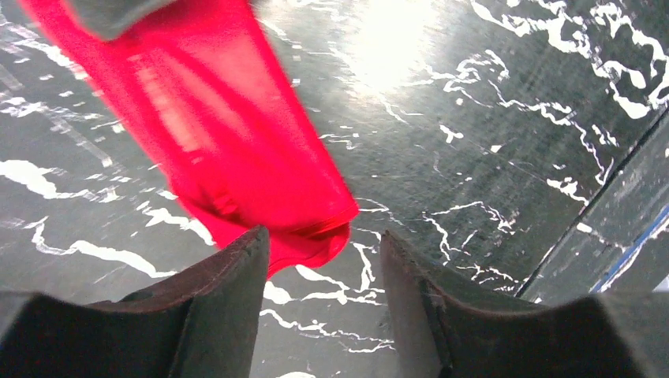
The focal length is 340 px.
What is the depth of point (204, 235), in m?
0.215
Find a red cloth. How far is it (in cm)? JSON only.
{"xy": [188, 76], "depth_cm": 17.4}
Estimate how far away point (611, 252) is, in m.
0.278
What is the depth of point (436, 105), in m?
0.203
